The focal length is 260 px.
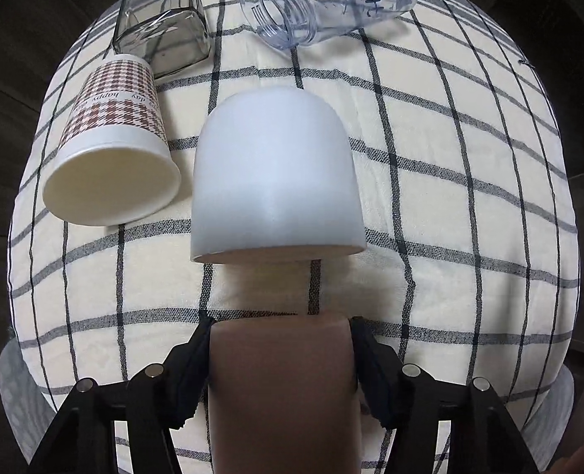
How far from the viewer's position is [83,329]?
0.129 metres

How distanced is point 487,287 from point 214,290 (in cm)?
17.5

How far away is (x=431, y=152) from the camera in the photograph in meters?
0.141

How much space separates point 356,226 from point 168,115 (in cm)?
14.7

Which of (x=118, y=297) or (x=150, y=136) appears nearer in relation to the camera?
(x=150, y=136)

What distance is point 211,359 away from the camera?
0.087 m

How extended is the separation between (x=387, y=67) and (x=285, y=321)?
0.182 m

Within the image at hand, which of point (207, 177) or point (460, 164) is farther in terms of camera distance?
point (460, 164)

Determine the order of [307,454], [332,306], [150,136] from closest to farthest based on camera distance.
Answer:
1. [307,454]
2. [150,136]
3. [332,306]

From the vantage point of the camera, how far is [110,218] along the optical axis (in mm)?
123

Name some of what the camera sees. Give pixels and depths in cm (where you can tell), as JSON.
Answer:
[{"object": "square smoky glass", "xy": [162, 38]}, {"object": "pink cup", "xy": [282, 407], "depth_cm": 7.7}, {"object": "white cup", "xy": [277, 174], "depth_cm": 7.3}, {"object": "houndstooth paper cup", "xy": [113, 150], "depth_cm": 7.7}, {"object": "checked cloth", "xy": [451, 224], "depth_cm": 13.6}]

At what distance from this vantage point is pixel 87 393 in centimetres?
4.9

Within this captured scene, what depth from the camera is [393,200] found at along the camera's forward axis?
0.453ft

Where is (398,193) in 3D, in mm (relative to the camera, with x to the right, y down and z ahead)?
(63, -26, 139)

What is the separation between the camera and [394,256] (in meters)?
0.135

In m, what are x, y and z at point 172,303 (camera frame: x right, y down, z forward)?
(-0.069, 0.038, 0.132)

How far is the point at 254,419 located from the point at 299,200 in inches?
3.10

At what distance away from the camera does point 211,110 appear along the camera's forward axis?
0.476 feet
